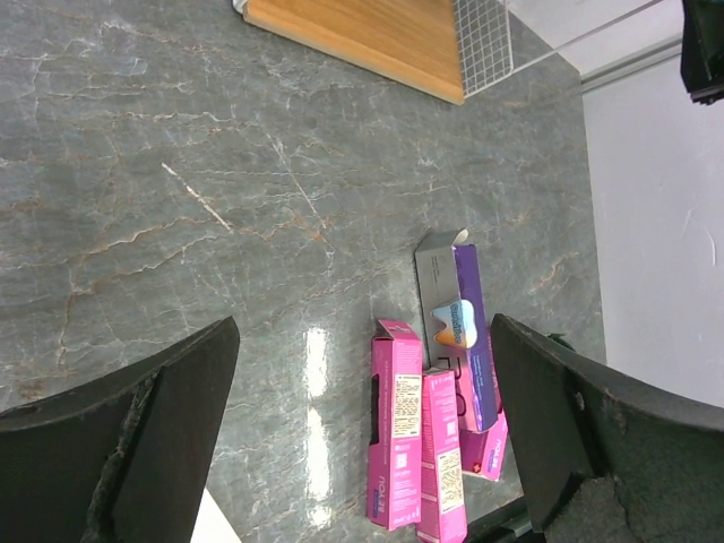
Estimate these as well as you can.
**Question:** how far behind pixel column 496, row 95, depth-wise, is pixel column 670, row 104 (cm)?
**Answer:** 14.4 centimetres

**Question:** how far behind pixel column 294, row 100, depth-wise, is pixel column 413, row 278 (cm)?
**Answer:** 7.6 centimetres

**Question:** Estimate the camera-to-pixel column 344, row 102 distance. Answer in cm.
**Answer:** 42.9 centimetres

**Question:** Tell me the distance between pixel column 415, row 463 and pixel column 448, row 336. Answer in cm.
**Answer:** 12.6 centimetres

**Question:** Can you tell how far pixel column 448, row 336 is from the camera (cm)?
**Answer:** 45.1 centimetres

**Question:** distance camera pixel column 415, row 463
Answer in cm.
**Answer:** 39.2 centimetres

